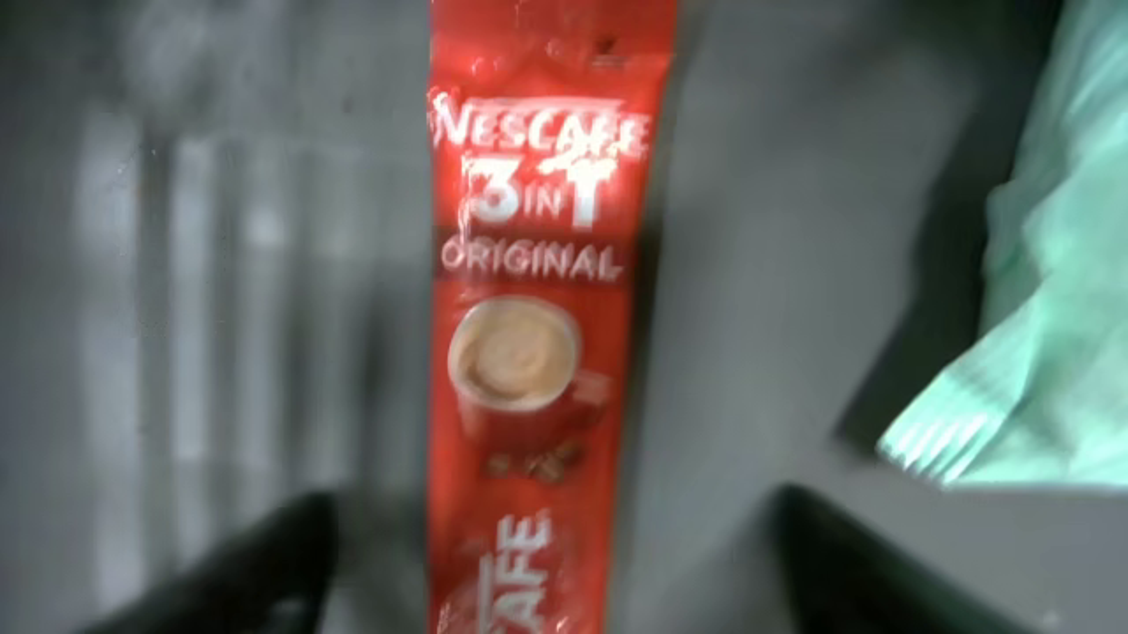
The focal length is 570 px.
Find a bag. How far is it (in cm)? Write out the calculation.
Pixel: (550, 67)
Endpoints: (434, 317), (630, 317)
Apparent span = 630 - 434 = 196 px
Real span ≈ 2.9 cm
Distance = focal length × real span / apparent span = 570 × 2.9 / 196 = 8.4 cm
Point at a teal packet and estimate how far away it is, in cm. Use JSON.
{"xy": [1016, 421], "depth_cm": 7.1}
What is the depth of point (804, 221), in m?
0.087
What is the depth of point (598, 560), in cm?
9.0
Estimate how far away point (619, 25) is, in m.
0.081
